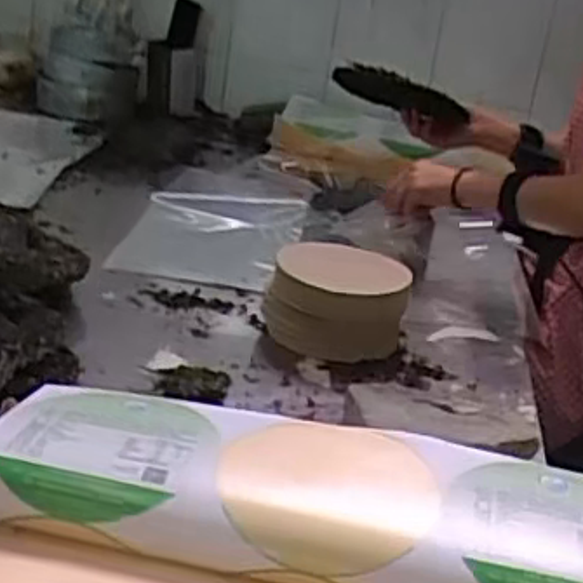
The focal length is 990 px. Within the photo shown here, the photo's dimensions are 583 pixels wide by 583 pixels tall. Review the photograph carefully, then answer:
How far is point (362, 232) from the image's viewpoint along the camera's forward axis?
4.084 feet

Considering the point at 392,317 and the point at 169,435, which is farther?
the point at 392,317

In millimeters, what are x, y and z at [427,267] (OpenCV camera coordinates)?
(165, -30, 1196)

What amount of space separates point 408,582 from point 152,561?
6.71 inches

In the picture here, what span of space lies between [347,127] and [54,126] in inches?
20.87

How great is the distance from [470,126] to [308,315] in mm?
502

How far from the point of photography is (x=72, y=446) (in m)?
0.709

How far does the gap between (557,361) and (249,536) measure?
64.1 cm

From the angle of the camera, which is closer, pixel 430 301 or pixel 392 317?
pixel 392 317

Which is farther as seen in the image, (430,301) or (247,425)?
(430,301)

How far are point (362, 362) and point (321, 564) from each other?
39.0 centimetres

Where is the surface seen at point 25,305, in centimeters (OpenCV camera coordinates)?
(-24.9, 1.3, 94.1)

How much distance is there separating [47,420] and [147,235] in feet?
1.726

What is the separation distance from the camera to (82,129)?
1.784m

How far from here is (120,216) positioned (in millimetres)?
1294

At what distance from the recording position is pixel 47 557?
2.159ft

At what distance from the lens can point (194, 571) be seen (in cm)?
65.8

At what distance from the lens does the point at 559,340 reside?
3.912 feet

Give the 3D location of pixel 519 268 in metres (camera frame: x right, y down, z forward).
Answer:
(0.306, -0.030, 1.311)

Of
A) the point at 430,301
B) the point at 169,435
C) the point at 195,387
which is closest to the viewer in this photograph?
the point at 169,435

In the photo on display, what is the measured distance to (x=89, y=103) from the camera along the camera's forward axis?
6.123 ft

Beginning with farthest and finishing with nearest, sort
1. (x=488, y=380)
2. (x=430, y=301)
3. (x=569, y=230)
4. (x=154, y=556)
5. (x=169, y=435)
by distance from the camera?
(x=430, y=301) → (x=569, y=230) → (x=488, y=380) → (x=169, y=435) → (x=154, y=556)

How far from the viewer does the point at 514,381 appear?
102.6 centimetres
